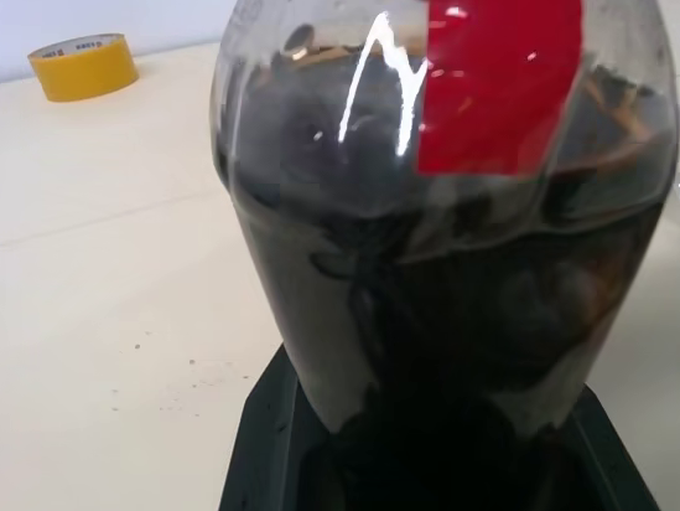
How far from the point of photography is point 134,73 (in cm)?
48.0

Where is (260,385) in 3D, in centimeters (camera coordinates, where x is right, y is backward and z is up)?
(-1.1, -7.2, -1.9)

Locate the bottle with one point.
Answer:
[445,195]

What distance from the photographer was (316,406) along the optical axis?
6.5cm

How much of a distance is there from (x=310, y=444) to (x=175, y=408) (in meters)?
0.112

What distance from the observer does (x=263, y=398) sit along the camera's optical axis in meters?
0.069

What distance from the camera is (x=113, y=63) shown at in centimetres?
45.4

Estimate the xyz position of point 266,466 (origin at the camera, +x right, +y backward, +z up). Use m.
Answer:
(-0.009, -0.060, -0.026)

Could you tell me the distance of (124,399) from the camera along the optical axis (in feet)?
0.545

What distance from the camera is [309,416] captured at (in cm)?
6.6

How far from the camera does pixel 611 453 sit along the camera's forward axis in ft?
0.207

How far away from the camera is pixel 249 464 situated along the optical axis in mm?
61
